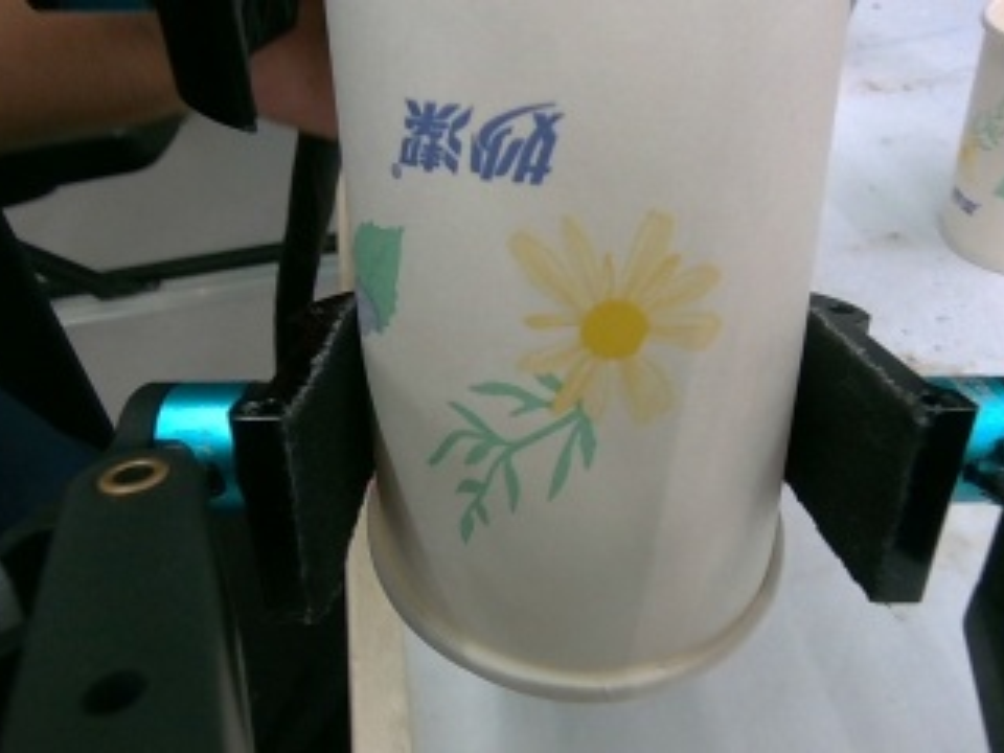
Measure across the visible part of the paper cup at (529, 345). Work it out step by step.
True size: about 5.6 cm
Edges: (362, 345), (801, 345)
Size in the image = 801 - 362 = 439 px
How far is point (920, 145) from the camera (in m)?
0.320
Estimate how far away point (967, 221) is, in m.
0.249
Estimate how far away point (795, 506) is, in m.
0.190
